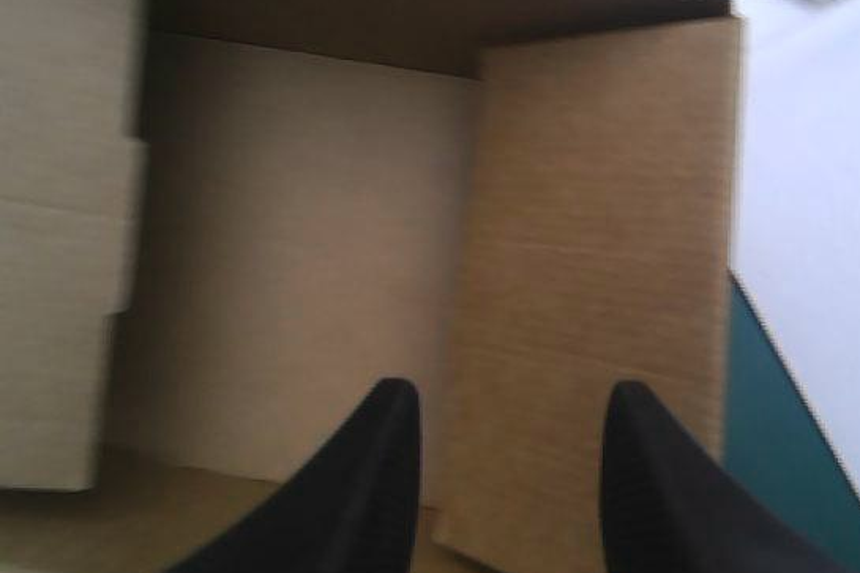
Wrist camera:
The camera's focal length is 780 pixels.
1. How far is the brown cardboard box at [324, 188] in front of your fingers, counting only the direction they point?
0.176 meters
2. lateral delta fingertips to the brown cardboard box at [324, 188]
Left by 0.069 meters
